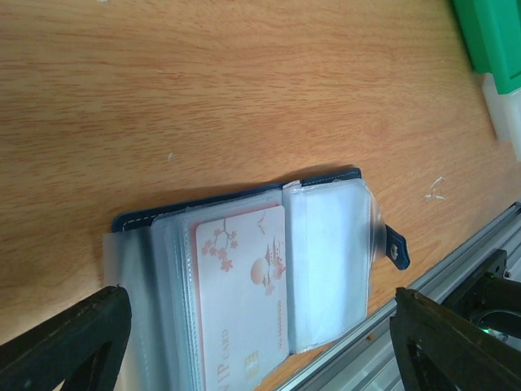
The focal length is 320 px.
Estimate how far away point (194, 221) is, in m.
0.125
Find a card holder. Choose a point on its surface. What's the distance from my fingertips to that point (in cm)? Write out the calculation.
Where the fingertips would meet: pixel (260, 306), depth ≈ 9.5 cm
Card holder: pixel (335, 232), depth ≈ 18.2 cm
Ahead = object depth − fingertip depth = 18.2 − 9.5 = 8.7 cm
Right of the fingertips ≈ 4.4 cm
Down from the fingertips ≈ -1.1 cm
Straight-line distance = √(ahead² + right² + down²) = √(8.7² + 4.4² + (-1.1)²) = 9.8 cm
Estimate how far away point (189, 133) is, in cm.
13.7
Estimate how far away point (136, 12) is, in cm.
11.9
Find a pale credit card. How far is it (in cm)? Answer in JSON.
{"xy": [241, 248], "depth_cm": 14.3}
